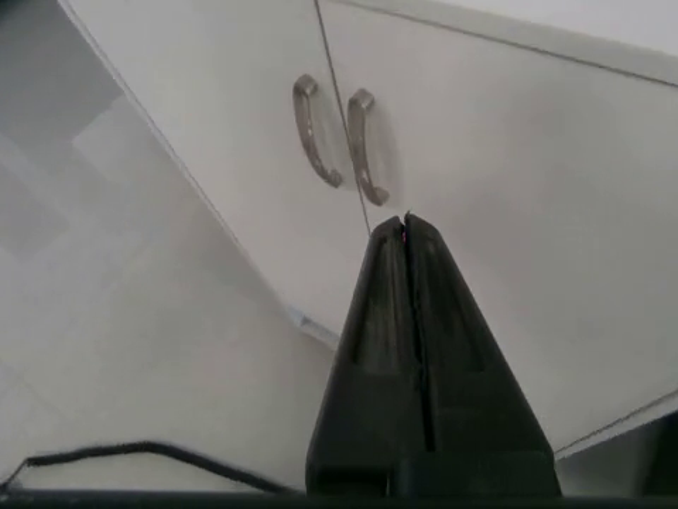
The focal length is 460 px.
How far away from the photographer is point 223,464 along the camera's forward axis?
0.787 m

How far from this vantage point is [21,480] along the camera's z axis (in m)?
0.792

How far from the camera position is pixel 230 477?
77.8 cm

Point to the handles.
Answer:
[358,144]

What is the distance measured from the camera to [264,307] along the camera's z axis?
91.7 centimetres

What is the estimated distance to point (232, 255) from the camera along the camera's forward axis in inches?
37.98
